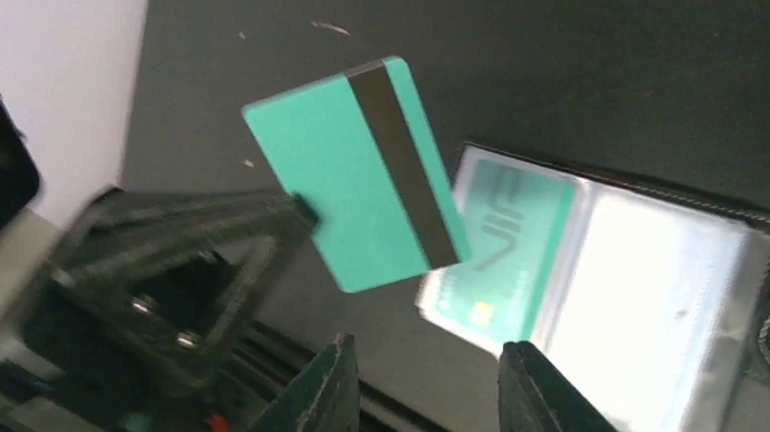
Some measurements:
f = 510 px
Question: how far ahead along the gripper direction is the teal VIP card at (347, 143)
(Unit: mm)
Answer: 85 millimeters

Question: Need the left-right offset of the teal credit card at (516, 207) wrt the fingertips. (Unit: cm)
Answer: 4.4 centimeters right

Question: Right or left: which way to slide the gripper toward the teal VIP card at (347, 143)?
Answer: left

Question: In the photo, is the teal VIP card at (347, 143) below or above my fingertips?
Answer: above

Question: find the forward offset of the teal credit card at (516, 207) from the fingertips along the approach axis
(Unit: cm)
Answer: 14.9 centimeters

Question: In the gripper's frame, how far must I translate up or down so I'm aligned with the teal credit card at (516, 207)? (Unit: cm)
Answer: 4.4 centimeters down

